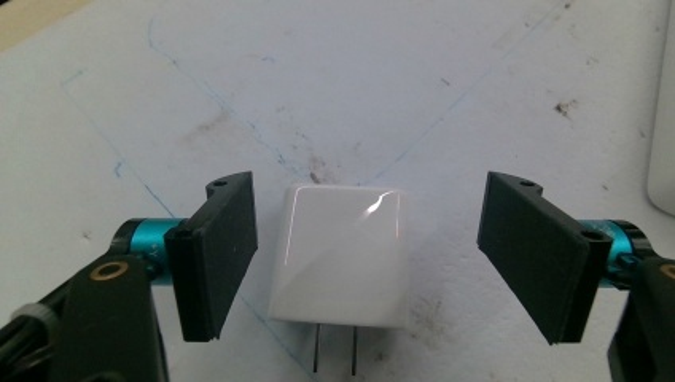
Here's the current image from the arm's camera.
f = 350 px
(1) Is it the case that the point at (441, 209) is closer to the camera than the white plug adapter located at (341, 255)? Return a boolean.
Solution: False
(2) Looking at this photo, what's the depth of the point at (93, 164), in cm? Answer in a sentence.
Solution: The camera is separated from the point at (93, 164) by 16 centimetres.
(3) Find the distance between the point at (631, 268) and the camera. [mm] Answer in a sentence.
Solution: In this image, the depth of the point at (631, 268) is roughly 72 millimetres.
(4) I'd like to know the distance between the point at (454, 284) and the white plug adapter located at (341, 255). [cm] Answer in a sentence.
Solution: From the point at (454, 284) to the white plug adapter located at (341, 255) it is 5 centimetres.
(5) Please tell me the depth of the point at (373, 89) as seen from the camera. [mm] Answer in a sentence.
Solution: Measured from the camera, the point at (373, 89) is 177 millimetres away.
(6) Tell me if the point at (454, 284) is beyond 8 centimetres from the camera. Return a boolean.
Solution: True
